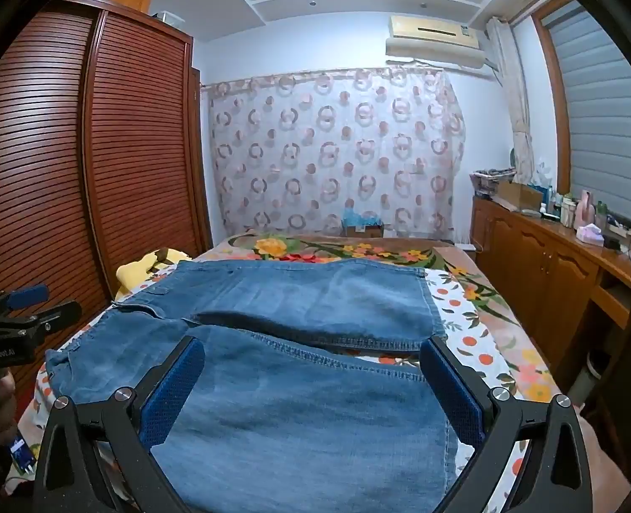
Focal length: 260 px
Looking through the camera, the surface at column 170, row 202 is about 123.1 centimeters away.
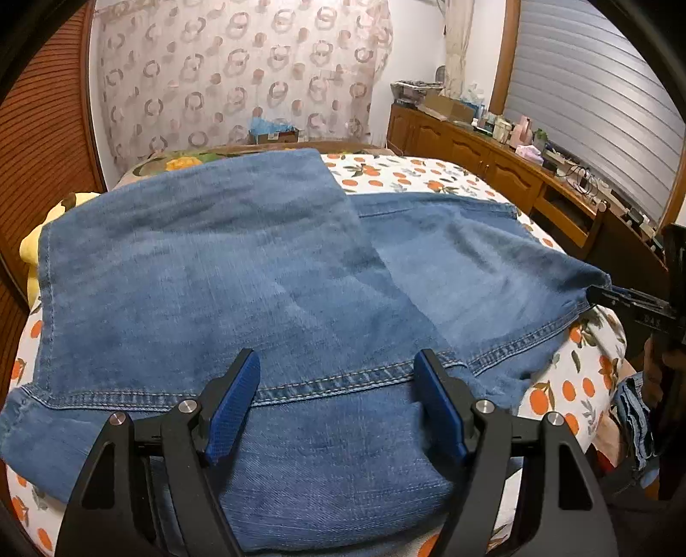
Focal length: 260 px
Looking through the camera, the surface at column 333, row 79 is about 165.5 centimeters away.
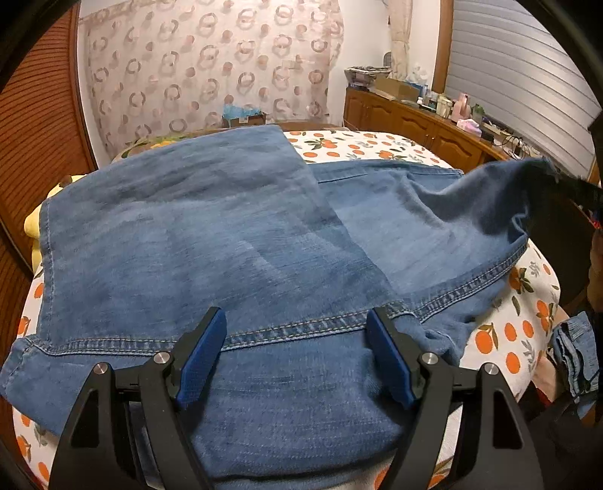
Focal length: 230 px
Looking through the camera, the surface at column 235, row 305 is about 12.2 centimeters away.
